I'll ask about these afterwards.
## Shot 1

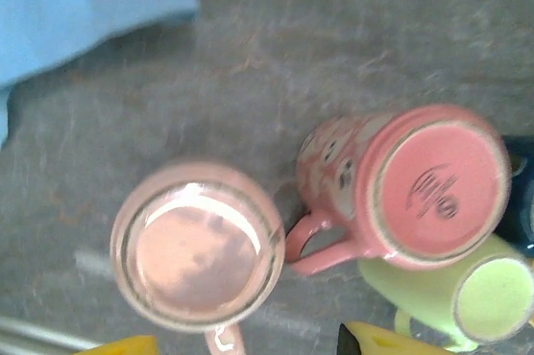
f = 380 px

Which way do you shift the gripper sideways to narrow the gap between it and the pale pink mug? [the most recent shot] right
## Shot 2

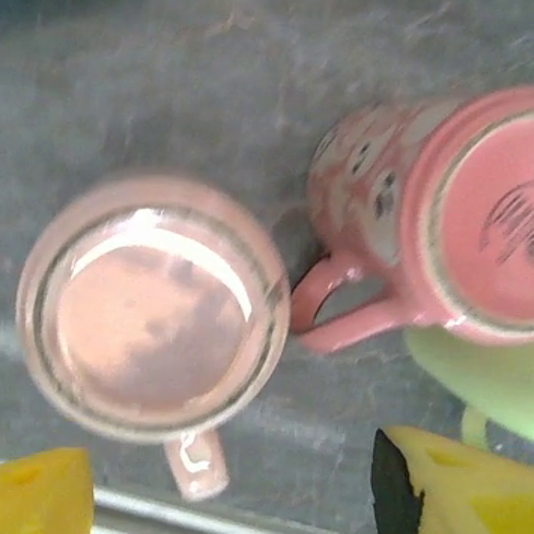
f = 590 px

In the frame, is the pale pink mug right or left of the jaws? right
